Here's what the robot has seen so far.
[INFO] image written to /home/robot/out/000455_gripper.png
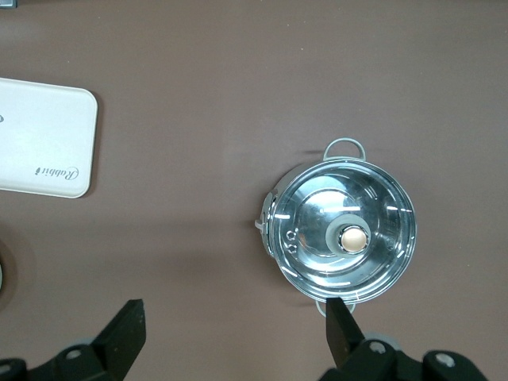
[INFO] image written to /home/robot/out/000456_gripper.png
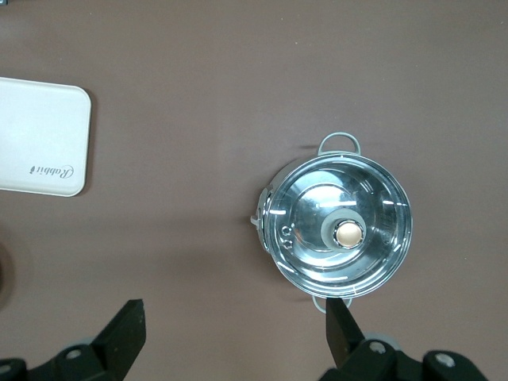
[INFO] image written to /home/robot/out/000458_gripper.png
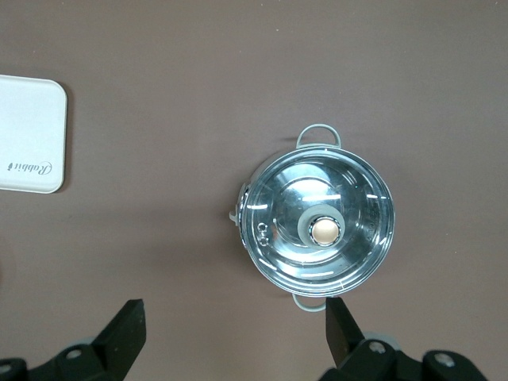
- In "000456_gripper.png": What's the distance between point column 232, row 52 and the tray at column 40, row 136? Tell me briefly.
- Just about 420 mm.
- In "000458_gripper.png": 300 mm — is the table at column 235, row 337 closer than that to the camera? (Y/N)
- N.
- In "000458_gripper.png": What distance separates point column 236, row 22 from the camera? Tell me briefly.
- Around 581 mm.
